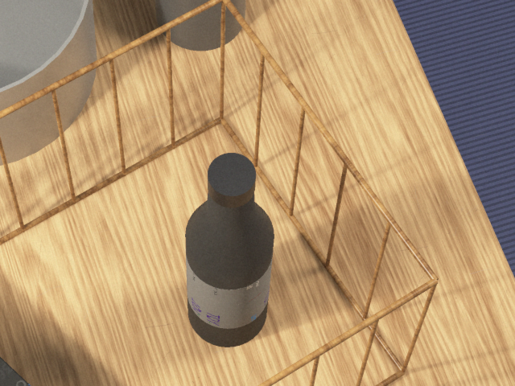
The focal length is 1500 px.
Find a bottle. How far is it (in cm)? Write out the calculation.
Pixel: (228, 256)
Opposite edges: (186, 250), (273, 250)
Apparent size = 273 − 186 = 87 px
True size ≈ 5.8 cm
Distance = focal length × true size / apparent size = 1500 × 5.8 / 87 = 100.0 cm
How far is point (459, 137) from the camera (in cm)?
222.1
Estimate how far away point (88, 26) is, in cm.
114.1
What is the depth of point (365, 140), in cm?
120.2
